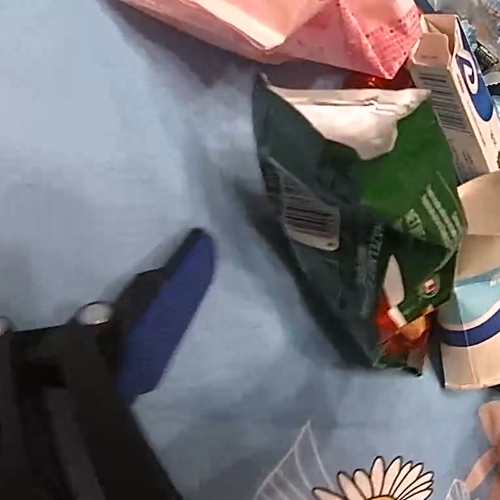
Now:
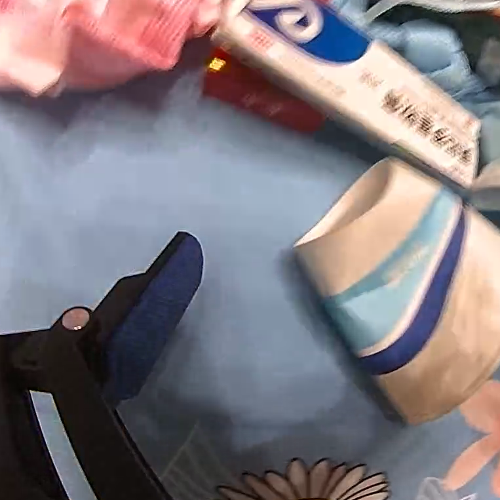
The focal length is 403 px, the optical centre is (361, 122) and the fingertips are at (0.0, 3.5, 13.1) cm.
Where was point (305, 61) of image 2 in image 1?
[473, 111]
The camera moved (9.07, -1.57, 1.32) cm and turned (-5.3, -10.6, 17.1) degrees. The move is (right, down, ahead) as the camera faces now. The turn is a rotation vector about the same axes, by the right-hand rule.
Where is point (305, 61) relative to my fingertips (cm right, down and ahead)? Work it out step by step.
Same point in image 1: (473, 111)
Lens distortion: small
Corrected for the turn = (473, 111) rotated by (5.3, 10.6, -17.1) degrees = (544, 25)
Disparity in x = 544 − 305 = 239 px
Pixels from centre = 544 − 361 = 183 px
Depth = (focal length × move right − pixels from centre × move ahead) / disparity = (403 × 9.07 − 183 × 1.32) / 239 = (3655.21 − 241.56) / 239 = 3413.65 / 239 = 14.3 cm
Right of the camera = (x − centre x) × depth / focal length = (305 − 361) × 14.3 / 403 = -2.0 cm
Down from the camera = (y − centre y) × depth / focal length = (61 − 122) × 14.3 / 403 = -2.2 cm
Offset = (right, down, depth) − fingertips = (-2.0, -2.2, 14.3) − (0.0, 3.5, 13.1) = (-2.0, -5.7, 1.2) cm
Between the fingers? no
